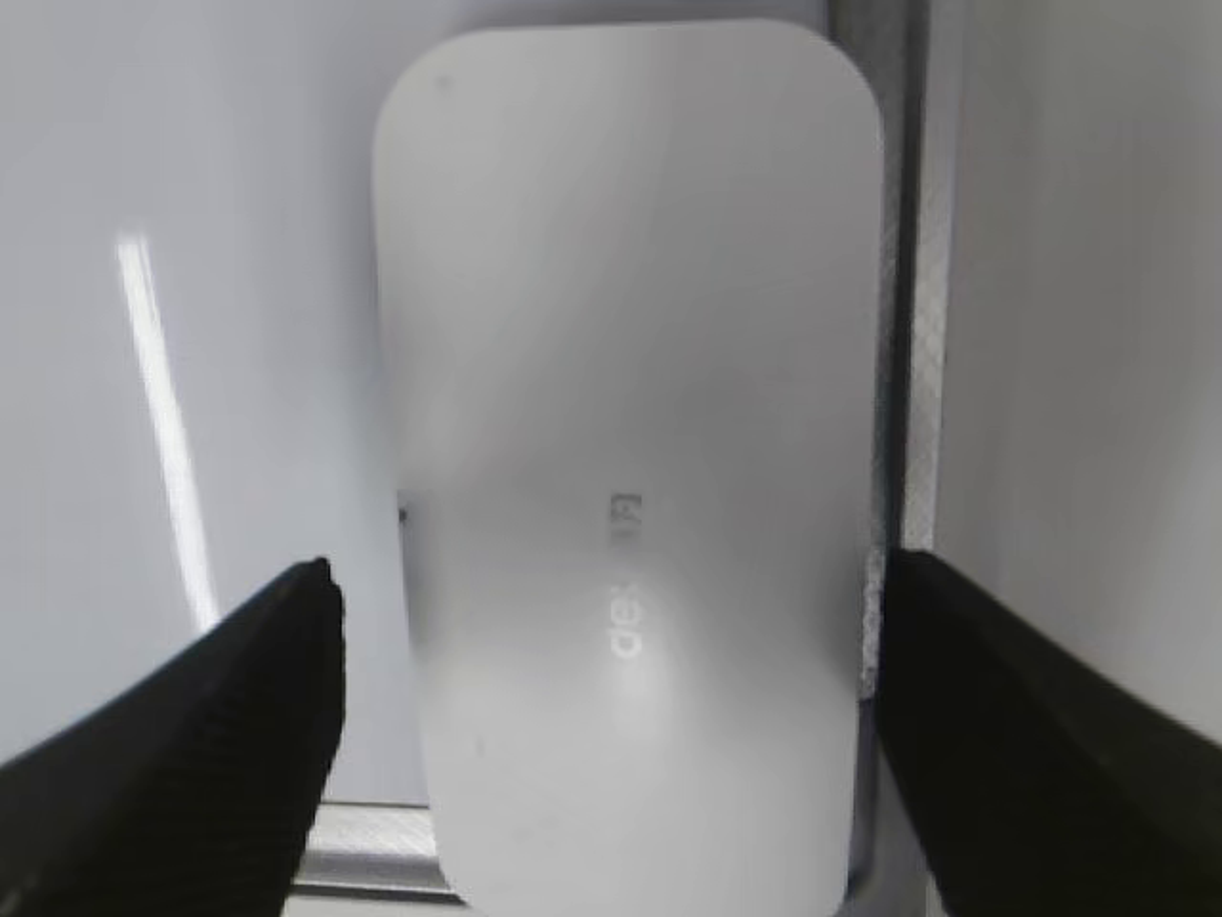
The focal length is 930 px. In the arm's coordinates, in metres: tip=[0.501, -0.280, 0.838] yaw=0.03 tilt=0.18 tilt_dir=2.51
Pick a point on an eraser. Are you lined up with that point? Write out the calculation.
Eraser: at (631, 440)
Spot straight below the gripper: (609, 609)
Offset right in the image: about 0.003 m
Offset up in the image: about 0.023 m
Image right, in the arm's axes = (cos(yaw), sin(yaw)) = (cos(0.03), sin(0.03)) = (1.000, 0.030)
Image up, in the arm's axes = (-sin(yaw), cos(yaw)) = (-0.030, 1.000)
Move = offset right * image right + offset up * image up = 0.003 * (1.000, 0.030) + 0.023 * (-0.030, 1.000) = (0.002, 0.023) m
Target = tip + move = (0.501, -0.280) + (0.002, 0.023) = (0.503, -0.257) m
Distance to move = sqrt(0.002^2 + 0.023^2) = 0.023 m
Lined up (within 0.02 m)? 0.023 >= 0.02, so no
